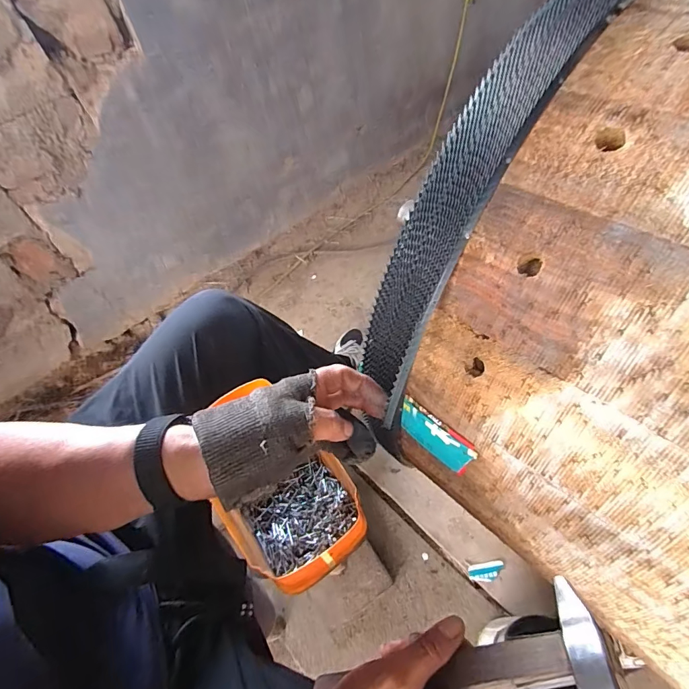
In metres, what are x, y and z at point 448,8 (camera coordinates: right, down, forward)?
(0.369, -1.164, 1.419)

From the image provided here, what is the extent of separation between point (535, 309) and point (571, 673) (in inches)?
9.23

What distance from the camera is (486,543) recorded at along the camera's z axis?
72.8cm

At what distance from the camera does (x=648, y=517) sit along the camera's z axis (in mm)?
249

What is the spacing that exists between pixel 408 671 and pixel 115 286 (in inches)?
45.27

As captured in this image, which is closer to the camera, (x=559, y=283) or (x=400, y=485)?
(x=559, y=283)

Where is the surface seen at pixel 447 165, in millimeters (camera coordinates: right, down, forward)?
(82, -141, 317)

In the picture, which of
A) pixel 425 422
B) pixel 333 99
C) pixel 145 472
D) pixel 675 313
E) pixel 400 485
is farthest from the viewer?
pixel 333 99

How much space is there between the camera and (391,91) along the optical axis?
151.2 cm

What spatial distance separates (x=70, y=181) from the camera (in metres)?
0.973

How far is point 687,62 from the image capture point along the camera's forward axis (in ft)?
0.841

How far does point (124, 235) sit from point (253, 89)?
20.99 inches

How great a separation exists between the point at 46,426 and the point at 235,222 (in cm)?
107.0

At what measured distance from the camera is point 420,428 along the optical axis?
38.9 centimetres

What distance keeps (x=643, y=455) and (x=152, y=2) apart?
122.1 centimetres

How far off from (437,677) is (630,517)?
0.180 m

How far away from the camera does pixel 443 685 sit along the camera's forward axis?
27.1 cm

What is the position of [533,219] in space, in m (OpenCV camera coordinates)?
(0.136, -0.089, 0.280)

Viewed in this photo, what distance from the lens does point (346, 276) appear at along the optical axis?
1253 mm

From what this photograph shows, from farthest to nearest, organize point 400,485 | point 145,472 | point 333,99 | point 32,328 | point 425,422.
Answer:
point 333,99
point 32,328
point 400,485
point 425,422
point 145,472

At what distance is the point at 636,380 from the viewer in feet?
0.792

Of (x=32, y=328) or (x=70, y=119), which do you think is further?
(x=32, y=328)

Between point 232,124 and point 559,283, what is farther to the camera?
point 232,124
